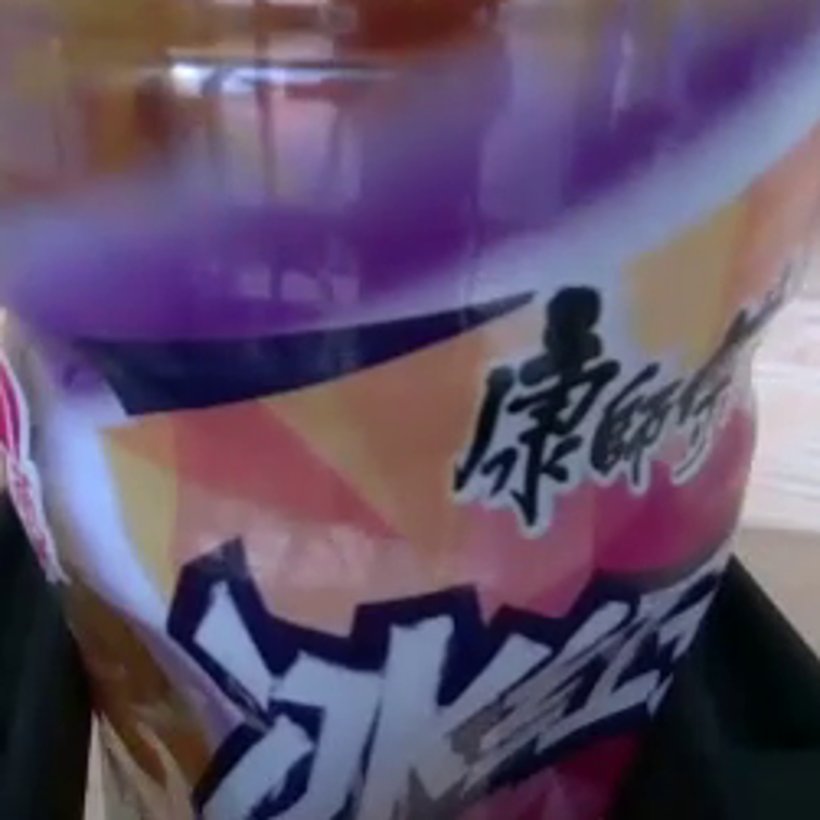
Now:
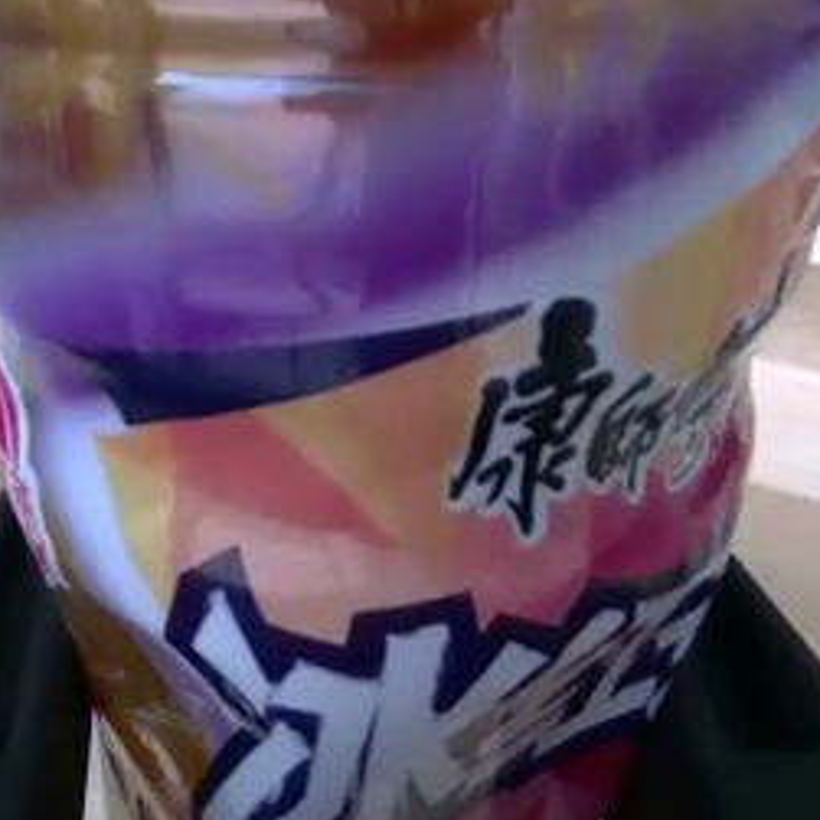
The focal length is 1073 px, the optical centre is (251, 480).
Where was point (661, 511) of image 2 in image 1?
on the gripper
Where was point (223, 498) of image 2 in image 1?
moved
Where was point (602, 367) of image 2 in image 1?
on the gripper
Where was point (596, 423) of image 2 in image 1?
on the gripper
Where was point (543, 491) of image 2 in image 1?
on the gripper
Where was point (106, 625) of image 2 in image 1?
on the gripper
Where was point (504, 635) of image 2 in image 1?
on the gripper
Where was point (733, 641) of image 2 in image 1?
on the gripper
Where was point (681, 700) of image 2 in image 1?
on the gripper
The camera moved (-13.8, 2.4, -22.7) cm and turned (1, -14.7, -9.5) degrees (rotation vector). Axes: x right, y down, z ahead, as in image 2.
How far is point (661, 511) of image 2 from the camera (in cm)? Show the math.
Match in image 1: it moves with the camera, so can't triangulate
Estimated depth ~ 7.4 cm
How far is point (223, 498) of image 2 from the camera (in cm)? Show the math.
Match in image 1: it moved, so can't triangulate
Estimated depth ~ 7.0 cm
